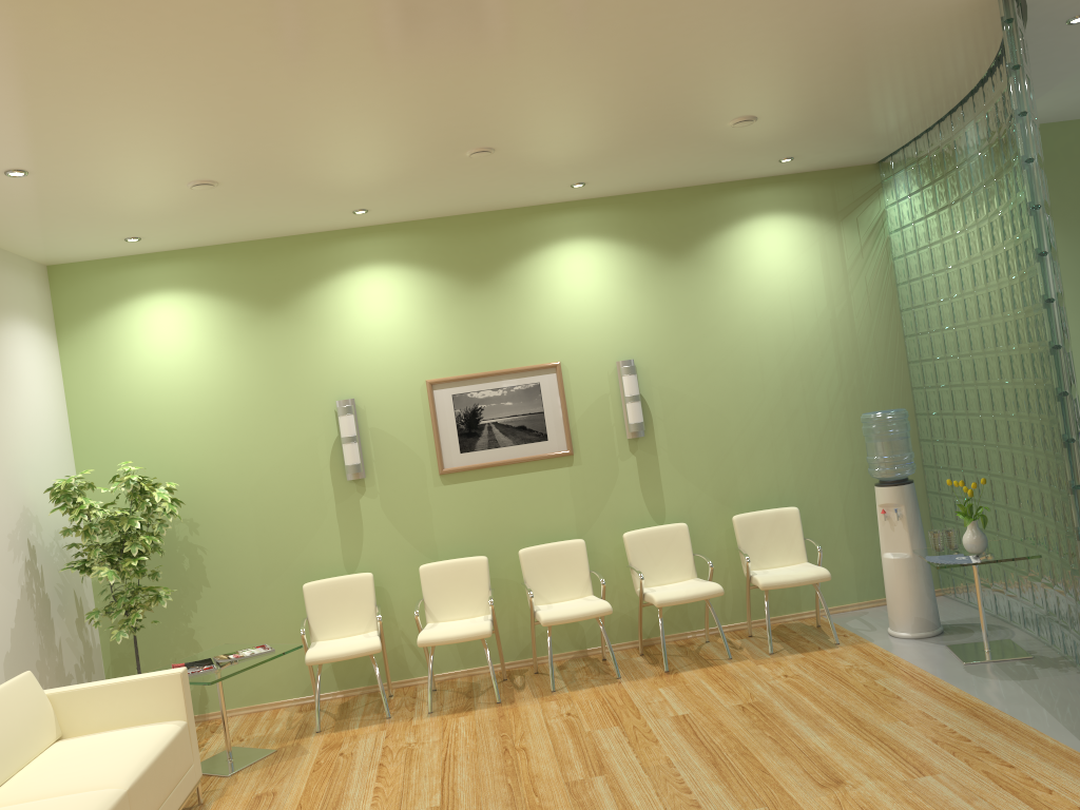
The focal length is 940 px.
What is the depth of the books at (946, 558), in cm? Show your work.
Opposite edges: (926, 560), (967, 558)
Actual span ≈ 24.5 cm
Apparent span = √((967 − 926)² + (560 − 558)²) = 41 px
Distance = focal length × actual span ÷ apparent span = 940 × 24.5 ÷ 41 = 561.7 cm
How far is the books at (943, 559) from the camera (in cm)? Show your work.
Opposite edges: (925, 558), (961, 558)
Actual span ≈ 21.5 cm
Apparent span = 961 − 925 = 36 px
Distance = focal length × actual span ÷ apparent span = 940 × 21.5 ÷ 36 = 561.4 cm
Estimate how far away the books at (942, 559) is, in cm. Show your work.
Opposite edges: (927, 560), (955, 559)
Actual span ≈ 16.7 cm
Apparent span = √((955 − 927)² + (560 − 559)²) = 28 px
Distance = focal length × actual span ÷ apparent span = 940 × 16.7 ÷ 28 = 560.6 cm
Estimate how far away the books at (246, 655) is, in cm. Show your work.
Opposite edges: (213, 662), (272, 647)
Actual span ≈ 37.1 cm
Apparent span = √((272 − 213)² + (662 − 647)²) = 61 px
Distance = focal length × actual span ÷ apparent span = 940 × 37.1 ÷ 61 = 571.7 cm
